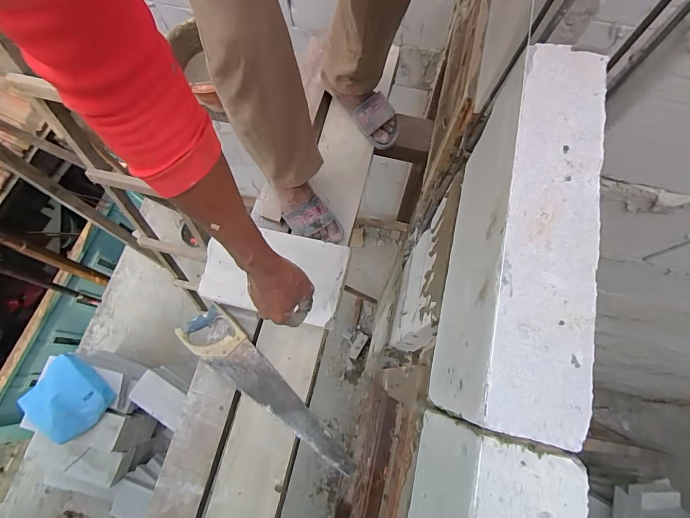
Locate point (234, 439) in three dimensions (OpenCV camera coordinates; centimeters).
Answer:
(-26.3, 42.8, 84.1)

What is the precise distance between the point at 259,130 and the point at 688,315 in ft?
3.81

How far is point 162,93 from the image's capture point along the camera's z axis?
299mm

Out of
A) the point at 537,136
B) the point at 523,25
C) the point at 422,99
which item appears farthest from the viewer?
the point at 422,99

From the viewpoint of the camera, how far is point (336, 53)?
2.788 feet

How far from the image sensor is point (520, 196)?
0.946ft

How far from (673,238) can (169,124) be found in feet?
2.53

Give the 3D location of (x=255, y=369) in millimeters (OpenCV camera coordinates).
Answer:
(-218, 269, 862)

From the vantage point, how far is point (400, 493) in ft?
1.33

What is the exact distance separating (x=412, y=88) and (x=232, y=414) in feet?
4.85

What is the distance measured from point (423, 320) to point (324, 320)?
30.8cm

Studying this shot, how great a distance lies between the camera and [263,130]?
0.62 metres

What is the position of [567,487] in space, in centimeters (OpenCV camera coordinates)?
(14.6, 15.0, 23.3)

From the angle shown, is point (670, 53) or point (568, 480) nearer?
point (568, 480)

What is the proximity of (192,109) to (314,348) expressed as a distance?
654 mm

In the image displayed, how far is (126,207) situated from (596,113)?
6.218 ft

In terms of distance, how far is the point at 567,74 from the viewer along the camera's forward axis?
323 mm

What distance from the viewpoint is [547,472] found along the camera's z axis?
0.23 metres

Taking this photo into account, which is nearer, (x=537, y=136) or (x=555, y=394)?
(x=555, y=394)

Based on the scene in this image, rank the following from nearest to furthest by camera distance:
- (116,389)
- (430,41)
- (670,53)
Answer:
(670,53) < (430,41) < (116,389)

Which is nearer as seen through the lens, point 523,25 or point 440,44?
point 523,25

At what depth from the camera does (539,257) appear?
0.28 metres

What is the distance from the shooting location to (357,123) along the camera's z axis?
1.01 metres
